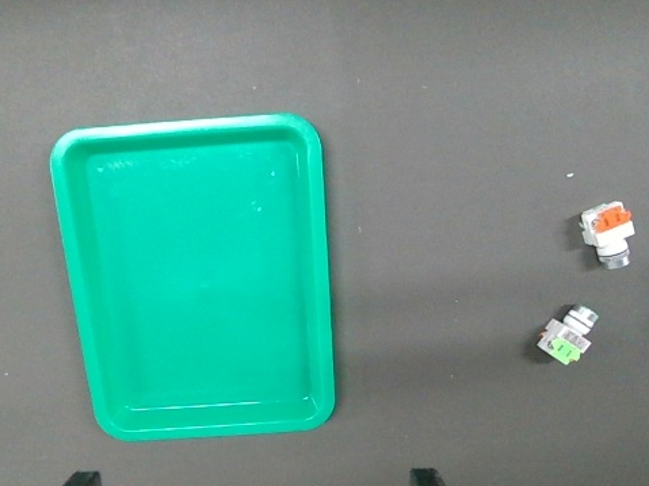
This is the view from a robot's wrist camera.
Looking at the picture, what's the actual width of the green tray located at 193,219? 26.1 cm
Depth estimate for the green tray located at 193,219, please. 54.5 cm
